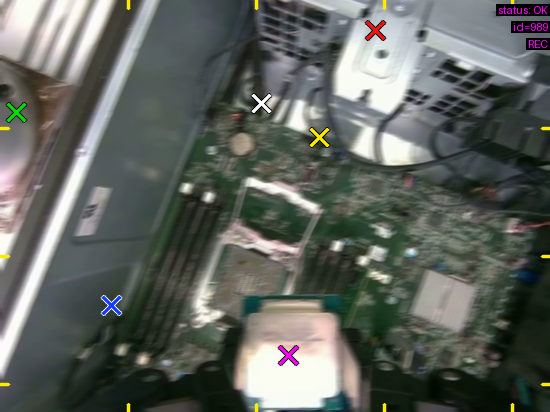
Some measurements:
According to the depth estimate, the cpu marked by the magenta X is 15.6 cm from the camera.
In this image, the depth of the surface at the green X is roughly 30.2 cm.
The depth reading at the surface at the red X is 22.1 cm.
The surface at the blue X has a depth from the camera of 28.2 cm.
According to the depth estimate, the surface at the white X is 31.5 cm from the camera.
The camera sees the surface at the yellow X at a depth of 27.8 cm.
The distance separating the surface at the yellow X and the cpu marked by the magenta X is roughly 17.8 cm.
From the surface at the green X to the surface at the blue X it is 19.4 cm.
